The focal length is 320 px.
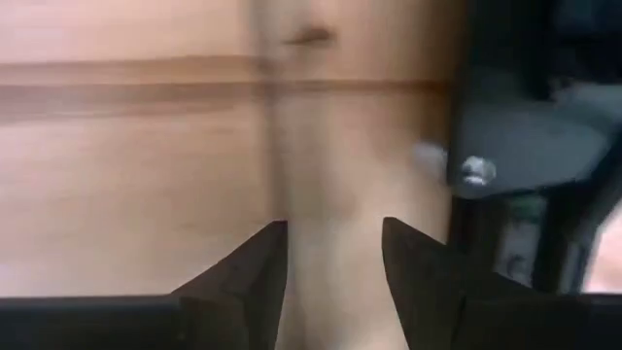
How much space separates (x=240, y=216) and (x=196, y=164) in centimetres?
2.2

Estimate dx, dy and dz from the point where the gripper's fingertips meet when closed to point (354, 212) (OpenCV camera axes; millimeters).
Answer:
(7, -5, 11)

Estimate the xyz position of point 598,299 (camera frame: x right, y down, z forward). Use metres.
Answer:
(0.034, 0.014, 0.037)

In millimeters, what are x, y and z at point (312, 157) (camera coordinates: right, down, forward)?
(1, -6, 108)

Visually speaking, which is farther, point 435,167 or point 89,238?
point 435,167

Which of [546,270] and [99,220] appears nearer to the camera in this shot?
[99,220]

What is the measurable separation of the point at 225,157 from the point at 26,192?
0.171 ft

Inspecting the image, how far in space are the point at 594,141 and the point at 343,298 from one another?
10.5cm

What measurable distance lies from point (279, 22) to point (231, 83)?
0.023 metres

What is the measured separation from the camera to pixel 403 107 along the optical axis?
0.115 metres

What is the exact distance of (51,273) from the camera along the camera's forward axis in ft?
0.292

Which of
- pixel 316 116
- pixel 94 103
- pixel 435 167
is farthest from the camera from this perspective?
pixel 435 167

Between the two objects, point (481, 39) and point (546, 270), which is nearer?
point (481, 39)

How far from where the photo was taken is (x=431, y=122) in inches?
4.76

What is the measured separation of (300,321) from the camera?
126 millimetres

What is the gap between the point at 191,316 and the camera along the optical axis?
0.034 meters

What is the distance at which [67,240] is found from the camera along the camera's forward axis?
88mm

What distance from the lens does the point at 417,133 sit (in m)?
0.120

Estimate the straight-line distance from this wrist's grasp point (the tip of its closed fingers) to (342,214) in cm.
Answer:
1.0

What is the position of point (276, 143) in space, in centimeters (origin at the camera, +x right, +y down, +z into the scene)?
(-1.0, -1.1, 10.2)

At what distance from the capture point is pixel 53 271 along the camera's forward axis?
0.089 meters

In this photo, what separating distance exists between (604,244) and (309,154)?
17.4 cm

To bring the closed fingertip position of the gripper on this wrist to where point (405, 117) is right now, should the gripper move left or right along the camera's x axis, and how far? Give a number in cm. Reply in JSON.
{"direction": "right", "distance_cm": 2.6}

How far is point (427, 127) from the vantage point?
12.1 cm

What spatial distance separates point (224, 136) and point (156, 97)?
2.1 centimetres

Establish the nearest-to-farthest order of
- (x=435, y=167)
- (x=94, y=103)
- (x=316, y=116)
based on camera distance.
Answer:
1. (x=94, y=103)
2. (x=316, y=116)
3. (x=435, y=167)

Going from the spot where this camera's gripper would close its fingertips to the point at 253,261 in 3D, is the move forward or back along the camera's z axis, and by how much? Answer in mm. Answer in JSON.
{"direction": "back", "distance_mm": 39}
